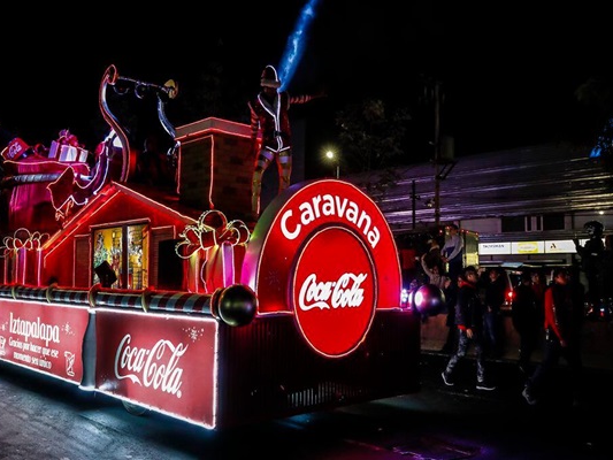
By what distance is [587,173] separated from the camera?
2332 cm

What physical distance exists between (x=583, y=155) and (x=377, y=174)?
769 cm

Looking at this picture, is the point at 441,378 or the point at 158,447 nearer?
the point at 158,447

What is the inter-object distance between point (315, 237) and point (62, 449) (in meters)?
3.51

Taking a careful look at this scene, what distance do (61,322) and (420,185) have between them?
2134 cm

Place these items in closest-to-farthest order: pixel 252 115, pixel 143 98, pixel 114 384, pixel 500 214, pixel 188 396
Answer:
pixel 188 396 < pixel 114 384 < pixel 252 115 < pixel 143 98 < pixel 500 214

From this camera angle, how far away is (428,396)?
32.7 ft

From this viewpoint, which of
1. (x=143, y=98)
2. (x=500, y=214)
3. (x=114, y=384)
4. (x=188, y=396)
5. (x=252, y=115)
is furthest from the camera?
(x=500, y=214)

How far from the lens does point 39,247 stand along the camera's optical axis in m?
13.3

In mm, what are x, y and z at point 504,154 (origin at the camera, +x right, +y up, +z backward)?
(7961, 3034, -25642)

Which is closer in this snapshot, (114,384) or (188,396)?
(188,396)

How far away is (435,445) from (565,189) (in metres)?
19.1

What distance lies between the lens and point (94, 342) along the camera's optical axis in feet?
26.8

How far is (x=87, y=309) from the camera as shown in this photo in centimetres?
836

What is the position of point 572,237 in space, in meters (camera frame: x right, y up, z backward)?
(10.36, -0.29, -24.90)

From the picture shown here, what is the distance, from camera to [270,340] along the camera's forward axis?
21.2 feet

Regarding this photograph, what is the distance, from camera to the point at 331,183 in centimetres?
704

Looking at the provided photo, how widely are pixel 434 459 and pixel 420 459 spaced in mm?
141

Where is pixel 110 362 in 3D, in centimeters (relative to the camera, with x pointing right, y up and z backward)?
(-240, -163, -771)

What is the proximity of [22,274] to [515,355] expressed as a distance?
36.3 ft

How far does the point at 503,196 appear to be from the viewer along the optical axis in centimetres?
2556

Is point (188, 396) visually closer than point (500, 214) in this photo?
Yes

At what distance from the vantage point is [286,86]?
13.4 metres
